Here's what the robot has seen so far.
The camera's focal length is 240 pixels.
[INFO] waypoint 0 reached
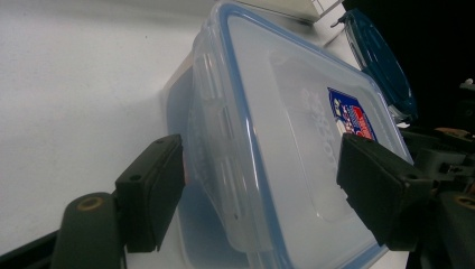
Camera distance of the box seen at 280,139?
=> ~93 mm
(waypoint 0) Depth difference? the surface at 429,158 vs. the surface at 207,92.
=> ~94 mm
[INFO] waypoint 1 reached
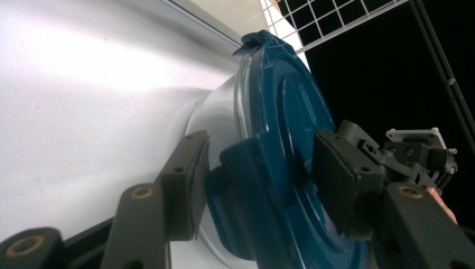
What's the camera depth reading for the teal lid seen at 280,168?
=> ~81 mm
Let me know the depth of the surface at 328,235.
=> ~91 mm
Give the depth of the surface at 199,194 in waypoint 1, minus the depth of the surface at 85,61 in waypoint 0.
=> -44 mm
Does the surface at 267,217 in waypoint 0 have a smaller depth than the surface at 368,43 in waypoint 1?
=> yes
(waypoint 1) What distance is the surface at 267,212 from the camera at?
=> ~75 mm
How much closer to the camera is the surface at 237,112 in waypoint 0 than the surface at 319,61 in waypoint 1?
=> 1109 mm
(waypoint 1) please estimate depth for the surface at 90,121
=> ~105 mm
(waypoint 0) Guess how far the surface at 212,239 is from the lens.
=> ~121 mm
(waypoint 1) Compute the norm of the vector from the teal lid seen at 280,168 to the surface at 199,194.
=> ~28 mm
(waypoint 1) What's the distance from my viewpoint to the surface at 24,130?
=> ~84 mm
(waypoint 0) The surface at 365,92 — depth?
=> ~182 mm
